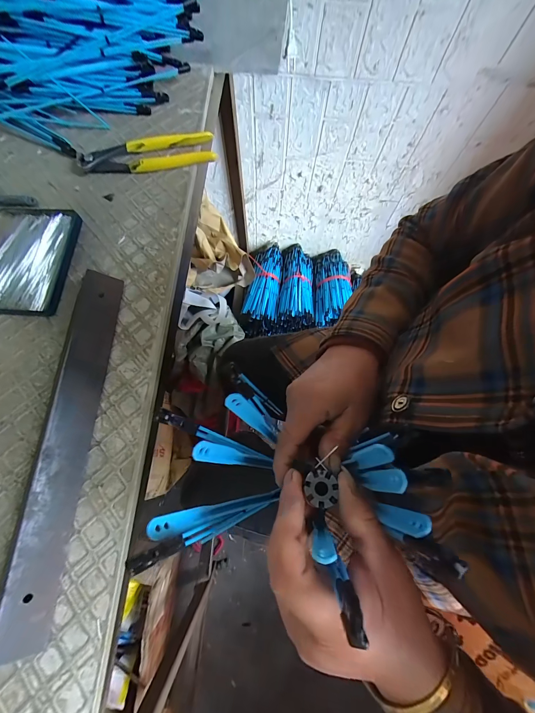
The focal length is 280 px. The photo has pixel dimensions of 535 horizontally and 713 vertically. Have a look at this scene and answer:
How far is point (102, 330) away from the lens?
0.287 metres

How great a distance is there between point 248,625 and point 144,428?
36.03 inches

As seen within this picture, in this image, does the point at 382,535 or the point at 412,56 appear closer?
the point at 382,535

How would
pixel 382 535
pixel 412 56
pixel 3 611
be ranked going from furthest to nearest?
pixel 412 56, pixel 3 611, pixel 382 535

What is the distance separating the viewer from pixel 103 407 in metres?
0.271

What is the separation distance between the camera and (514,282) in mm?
165

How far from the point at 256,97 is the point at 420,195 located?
0.490m

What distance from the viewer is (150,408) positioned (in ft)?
0.895

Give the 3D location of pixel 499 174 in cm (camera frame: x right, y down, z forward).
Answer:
(18.5, -14.5, 22.5)

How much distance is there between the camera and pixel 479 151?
649mm

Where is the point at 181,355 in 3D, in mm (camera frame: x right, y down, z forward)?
(-274, -4, 905)

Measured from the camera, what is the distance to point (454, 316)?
0.197 metres

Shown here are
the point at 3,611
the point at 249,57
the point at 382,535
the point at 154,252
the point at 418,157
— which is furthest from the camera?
the point at 418,157

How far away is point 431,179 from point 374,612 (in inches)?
35.89

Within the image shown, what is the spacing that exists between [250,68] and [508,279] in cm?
49.0

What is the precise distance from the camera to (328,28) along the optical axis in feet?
1.525

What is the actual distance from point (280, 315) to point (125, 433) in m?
0.718

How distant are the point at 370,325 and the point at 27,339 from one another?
34.3 cm

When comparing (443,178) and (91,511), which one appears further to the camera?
(443,178)

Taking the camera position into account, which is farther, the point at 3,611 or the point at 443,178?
the point at 443,178

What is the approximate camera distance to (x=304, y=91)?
0.583 meters

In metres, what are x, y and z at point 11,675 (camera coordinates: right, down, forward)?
(-0.191, 0.238, 0.211)

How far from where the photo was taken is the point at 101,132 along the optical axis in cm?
37.4
